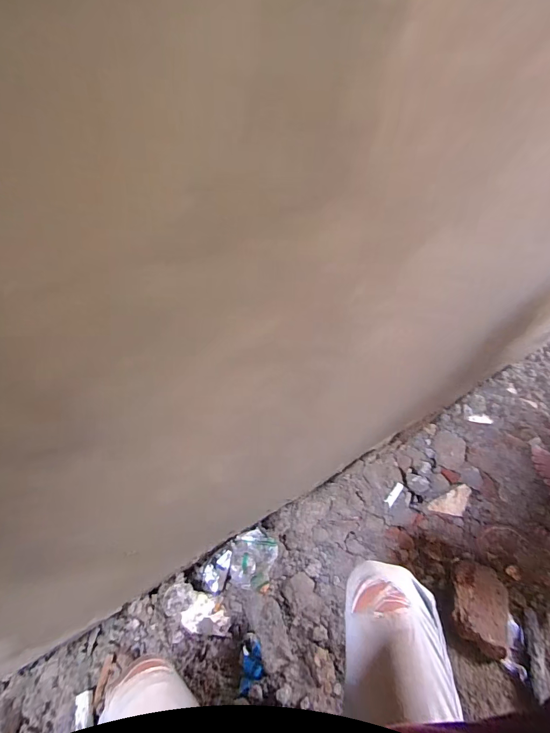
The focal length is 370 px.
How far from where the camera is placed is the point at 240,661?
75.6 cm

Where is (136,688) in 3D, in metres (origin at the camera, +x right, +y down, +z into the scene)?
(-0.213, 0.495, 0.567)

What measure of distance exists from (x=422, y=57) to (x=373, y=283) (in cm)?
19.4

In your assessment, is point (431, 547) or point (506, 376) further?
point (506, 376)

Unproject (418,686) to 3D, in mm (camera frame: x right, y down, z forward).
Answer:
(188, 418, 481)

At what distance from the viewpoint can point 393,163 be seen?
0.298 meters

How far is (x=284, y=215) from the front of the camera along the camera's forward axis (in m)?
0.267

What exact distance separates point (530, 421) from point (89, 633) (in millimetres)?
1300

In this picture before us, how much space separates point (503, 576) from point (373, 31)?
107.2 cm

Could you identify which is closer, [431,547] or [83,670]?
[83,670]

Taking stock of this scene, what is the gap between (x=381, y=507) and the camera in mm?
948

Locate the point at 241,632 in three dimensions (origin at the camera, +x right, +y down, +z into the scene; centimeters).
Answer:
(-7.2, 57.6, 80.0)

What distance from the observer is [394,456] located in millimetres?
1031

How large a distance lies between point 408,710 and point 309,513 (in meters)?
0.454

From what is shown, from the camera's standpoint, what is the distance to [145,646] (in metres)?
0.780

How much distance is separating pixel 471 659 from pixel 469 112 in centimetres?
97.7

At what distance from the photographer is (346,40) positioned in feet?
0.680

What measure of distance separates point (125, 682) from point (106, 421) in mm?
531

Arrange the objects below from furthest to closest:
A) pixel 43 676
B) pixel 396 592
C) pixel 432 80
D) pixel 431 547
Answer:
pixel 431 547 → pixel 43 676 → pixel 396 592 → pixel 432 80

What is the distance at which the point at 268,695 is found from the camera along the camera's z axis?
2.352ft

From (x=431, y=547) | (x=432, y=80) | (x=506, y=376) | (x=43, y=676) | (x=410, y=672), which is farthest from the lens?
(x=506, y=376)

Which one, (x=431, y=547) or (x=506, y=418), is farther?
(x=506, y=418)

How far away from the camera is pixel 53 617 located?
0.565 m
